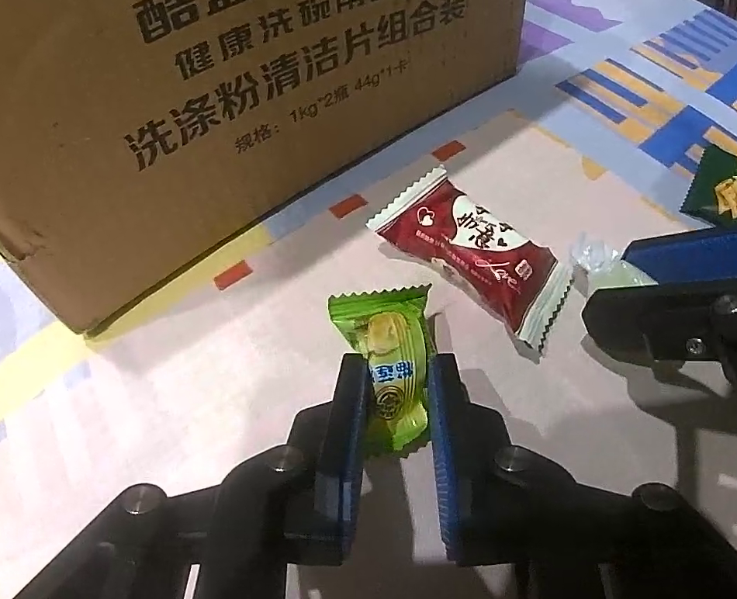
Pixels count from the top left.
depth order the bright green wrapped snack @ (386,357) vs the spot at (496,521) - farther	The bright green wrapped snack @ (386,357)
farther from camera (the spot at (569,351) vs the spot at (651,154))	The spot at (651,154)
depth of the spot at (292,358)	146 mm
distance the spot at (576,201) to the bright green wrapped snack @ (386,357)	101 mm
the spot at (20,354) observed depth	155 mm
